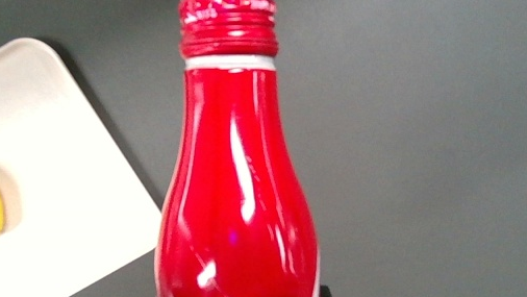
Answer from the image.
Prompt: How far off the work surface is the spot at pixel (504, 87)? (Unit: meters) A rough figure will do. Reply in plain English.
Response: Its height is 0.00 metres.

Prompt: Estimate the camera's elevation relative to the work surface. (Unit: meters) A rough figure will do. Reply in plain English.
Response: It's 0.46 metres up.

